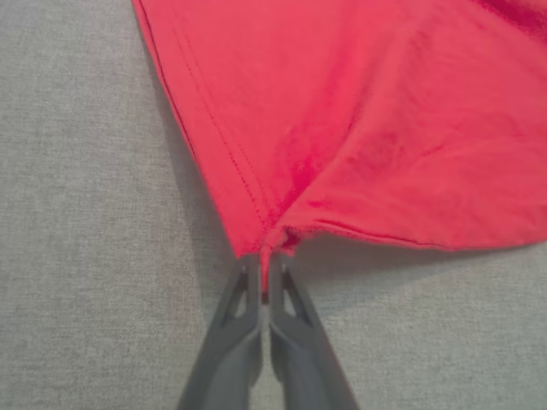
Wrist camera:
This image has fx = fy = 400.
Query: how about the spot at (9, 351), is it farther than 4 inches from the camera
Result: Yep.
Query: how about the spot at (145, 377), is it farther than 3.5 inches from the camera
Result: Yep.
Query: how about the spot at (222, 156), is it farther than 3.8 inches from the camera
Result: Yep.
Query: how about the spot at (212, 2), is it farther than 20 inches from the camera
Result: Nope.
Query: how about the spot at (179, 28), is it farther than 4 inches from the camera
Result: Yep.
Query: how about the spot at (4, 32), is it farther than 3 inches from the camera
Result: Yep.
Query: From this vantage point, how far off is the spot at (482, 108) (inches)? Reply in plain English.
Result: Looks like 9.5 inches.
